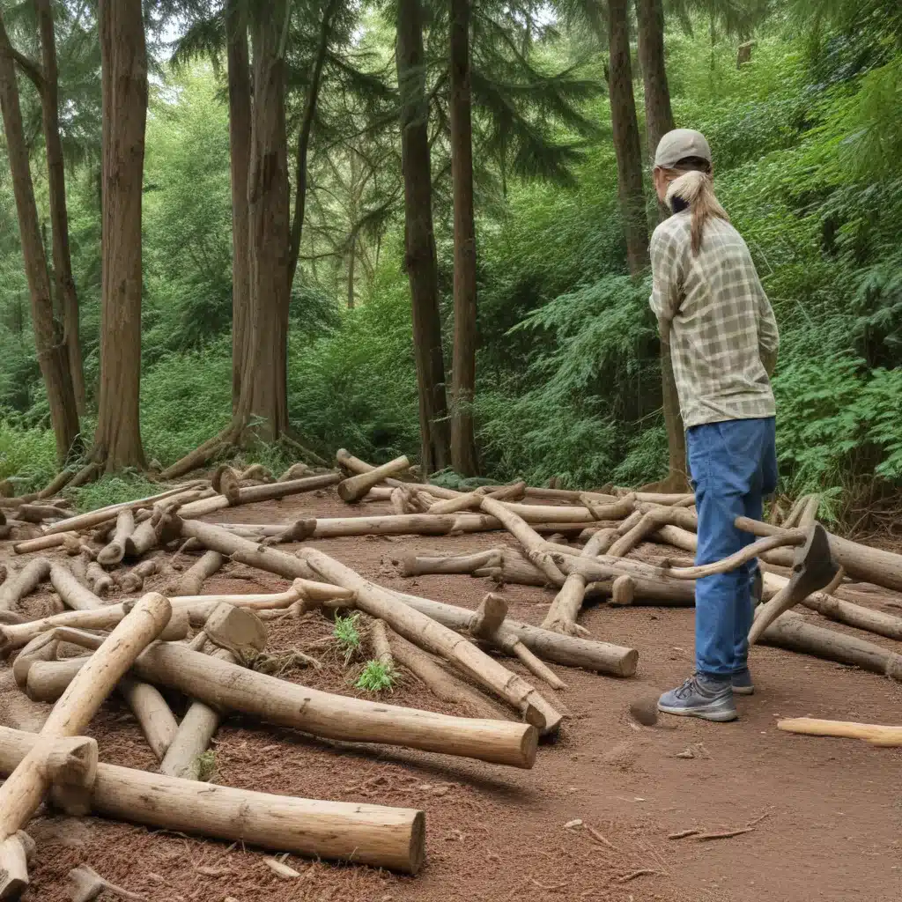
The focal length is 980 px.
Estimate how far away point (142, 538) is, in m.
8.250
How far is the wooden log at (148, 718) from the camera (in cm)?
409.0
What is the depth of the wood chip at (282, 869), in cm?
311.1
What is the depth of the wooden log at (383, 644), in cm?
500.0
